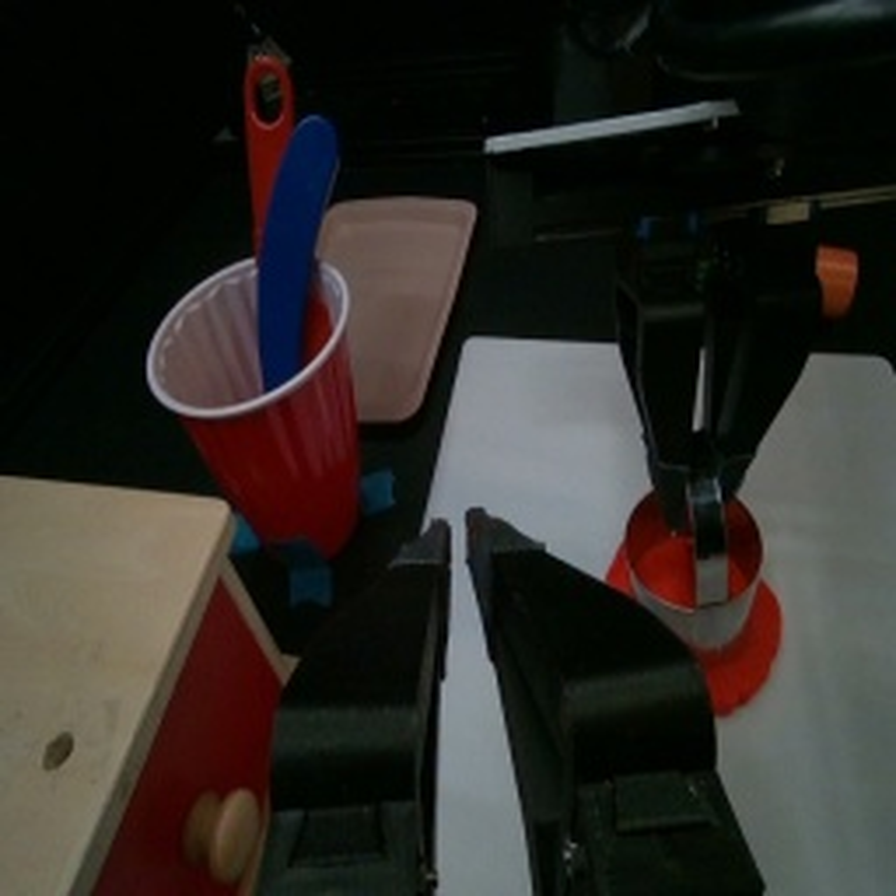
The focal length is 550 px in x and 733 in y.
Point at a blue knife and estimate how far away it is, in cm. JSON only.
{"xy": [302, 229], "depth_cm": 26.4}
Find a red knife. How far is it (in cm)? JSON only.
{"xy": [260, 106], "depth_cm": 26.8}
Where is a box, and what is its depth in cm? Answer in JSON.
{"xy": [106, 666], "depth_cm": 16.5}
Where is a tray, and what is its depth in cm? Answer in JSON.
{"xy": [414, 274], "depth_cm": 43.5}
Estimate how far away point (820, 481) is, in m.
0.280
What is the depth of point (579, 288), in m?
0.397
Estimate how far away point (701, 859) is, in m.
0.064
